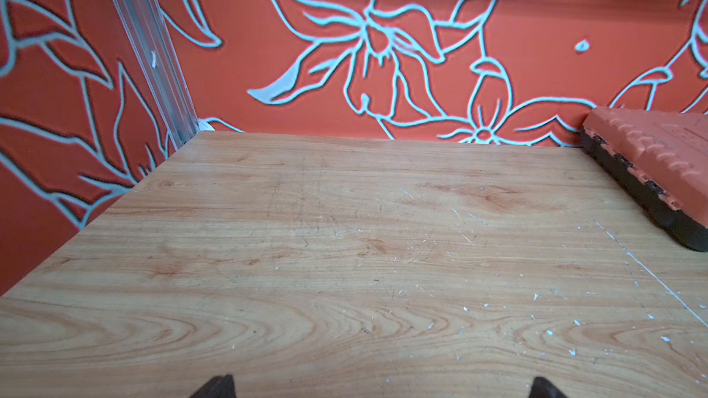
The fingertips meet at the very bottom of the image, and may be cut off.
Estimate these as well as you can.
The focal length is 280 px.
The planar move that aligns the end effector with the orange plastic case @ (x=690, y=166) is 329 mm to the right and 8 mm up.
Along the tool axis, the orange plastic case sits beyond the tool tip by 239 mm.
